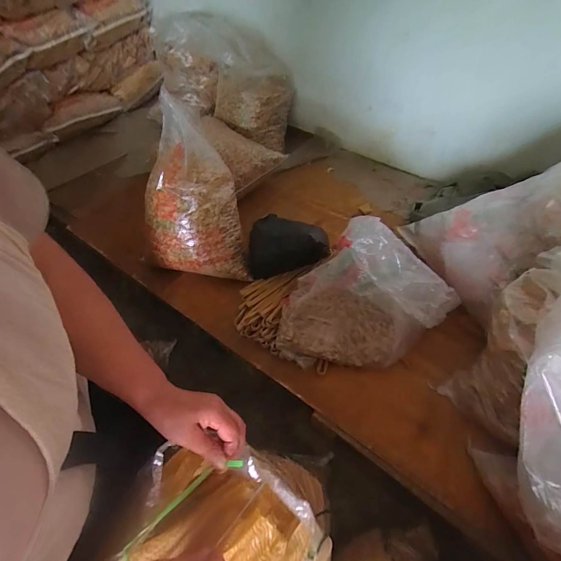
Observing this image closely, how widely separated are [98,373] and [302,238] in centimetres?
89.3

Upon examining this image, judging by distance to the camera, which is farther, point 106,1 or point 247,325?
point 106,1

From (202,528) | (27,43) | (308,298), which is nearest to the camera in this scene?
(202,528)

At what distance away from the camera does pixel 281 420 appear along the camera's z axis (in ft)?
3.87

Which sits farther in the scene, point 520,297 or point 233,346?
point 233,346

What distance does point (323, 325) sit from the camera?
105.7cm

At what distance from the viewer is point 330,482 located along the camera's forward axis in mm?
1036

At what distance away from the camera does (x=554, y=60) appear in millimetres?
1162

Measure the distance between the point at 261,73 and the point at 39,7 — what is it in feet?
3.62

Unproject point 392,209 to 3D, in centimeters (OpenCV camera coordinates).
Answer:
(50.3, -31.9, 146.4)

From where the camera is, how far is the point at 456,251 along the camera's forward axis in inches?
42.55

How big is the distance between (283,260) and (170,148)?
24.42 inches

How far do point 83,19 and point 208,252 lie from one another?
5.140 feet

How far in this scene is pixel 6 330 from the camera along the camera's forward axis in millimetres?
180

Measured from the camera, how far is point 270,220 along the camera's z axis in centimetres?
124.9

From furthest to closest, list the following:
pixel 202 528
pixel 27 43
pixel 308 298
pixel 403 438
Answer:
1. pixel 27 43
2. pixel 308 298
3. pixel 403 438
4. pixel 202 528

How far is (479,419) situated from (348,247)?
1.947 ft

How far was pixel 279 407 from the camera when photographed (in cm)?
120.0

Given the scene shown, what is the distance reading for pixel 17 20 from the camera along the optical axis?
1517mm

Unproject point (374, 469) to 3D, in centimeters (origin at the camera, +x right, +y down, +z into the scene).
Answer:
(29.7, 59.5, 102.7)

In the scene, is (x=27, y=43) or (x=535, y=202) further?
(x=27, y=43)

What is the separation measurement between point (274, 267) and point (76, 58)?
1.72m

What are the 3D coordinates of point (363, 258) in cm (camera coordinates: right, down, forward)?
(25.0, -6.7, 98.3)
